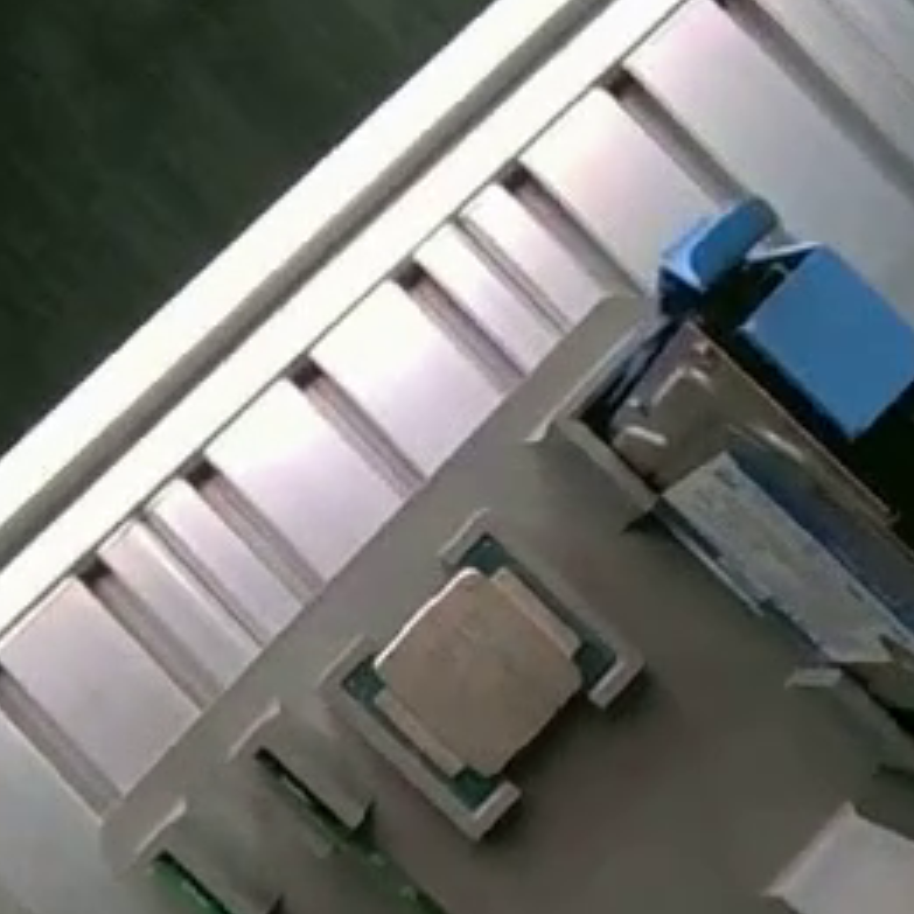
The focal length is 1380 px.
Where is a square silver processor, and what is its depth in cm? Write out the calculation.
Pixel: (474, 674)
Edges: (414, 740), (545, 604)
Size in pixels = √((545 − 414)² + (740 − 604)²) = 189 px
Real size ≈ 4.9 cm
Depth = focal length × real size / size in pixels = 1380 × 4.9 / 189 = 35.8 cm
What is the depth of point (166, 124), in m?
1.249
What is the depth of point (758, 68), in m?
0.385
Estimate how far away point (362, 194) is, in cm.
38.4
